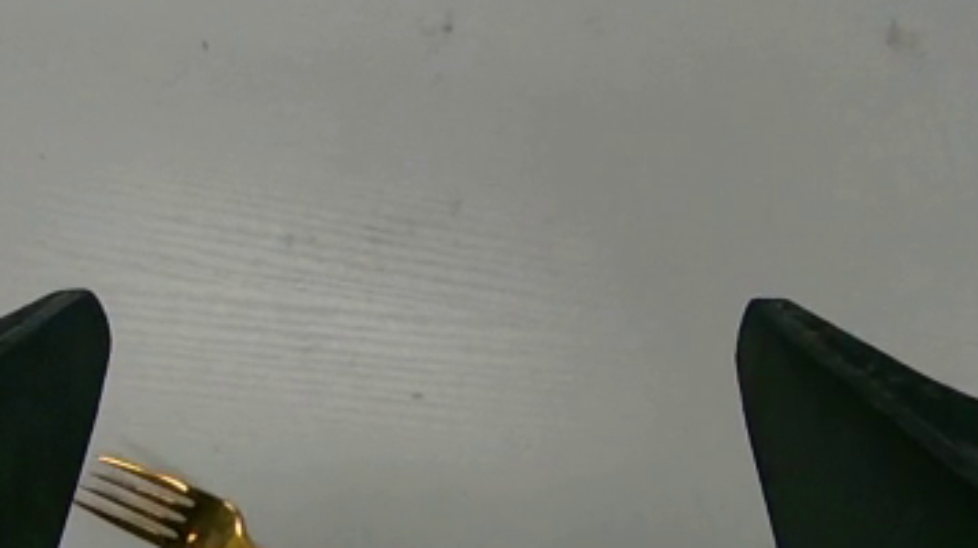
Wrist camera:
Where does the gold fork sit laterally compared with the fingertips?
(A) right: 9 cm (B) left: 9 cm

B

